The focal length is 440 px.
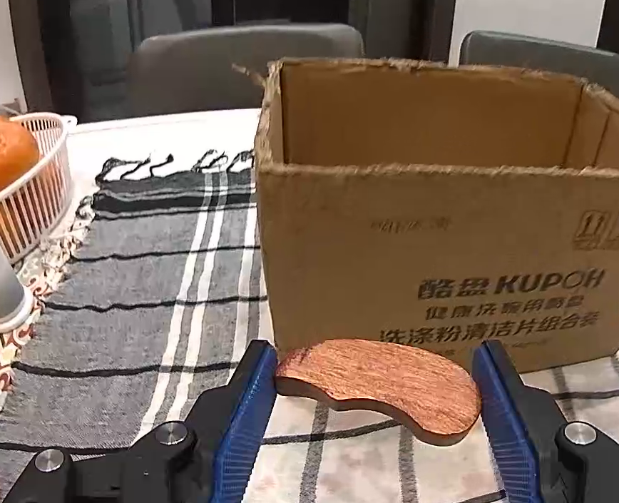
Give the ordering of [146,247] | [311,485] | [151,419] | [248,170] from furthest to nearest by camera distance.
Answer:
[248,170], [146,247], [151,419], [311,485]

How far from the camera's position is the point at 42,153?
45.4 cm

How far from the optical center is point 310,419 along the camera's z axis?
238 mm

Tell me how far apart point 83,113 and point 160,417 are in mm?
1685

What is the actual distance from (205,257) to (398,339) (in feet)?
0.63

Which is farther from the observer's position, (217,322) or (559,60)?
(559,60)

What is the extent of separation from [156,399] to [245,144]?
342 mm

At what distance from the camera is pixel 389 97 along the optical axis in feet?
0.91

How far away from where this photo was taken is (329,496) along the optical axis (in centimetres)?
20.1

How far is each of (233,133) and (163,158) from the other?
98 mm

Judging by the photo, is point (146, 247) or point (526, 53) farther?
point (526, 53)

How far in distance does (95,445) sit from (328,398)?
0.19 m

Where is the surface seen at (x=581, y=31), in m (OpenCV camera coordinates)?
(0.962, -0.807, 1.220)

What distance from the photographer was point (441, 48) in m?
1.31

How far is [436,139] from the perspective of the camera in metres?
0.30

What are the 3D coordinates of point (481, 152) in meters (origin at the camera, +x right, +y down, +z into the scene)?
(0.127, -0.074, 0.303)

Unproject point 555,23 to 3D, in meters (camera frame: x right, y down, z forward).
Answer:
(0.838, -0.808, 1.213)

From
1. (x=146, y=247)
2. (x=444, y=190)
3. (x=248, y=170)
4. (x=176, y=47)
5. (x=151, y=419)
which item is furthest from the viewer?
(x=176, y=47)

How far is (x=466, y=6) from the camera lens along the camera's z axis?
120.4 centimetres

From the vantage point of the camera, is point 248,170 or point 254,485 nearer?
point 254,485

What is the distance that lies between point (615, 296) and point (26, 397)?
1.236 ft

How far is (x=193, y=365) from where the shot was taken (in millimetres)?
270

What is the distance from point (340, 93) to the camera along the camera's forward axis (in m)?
0.28
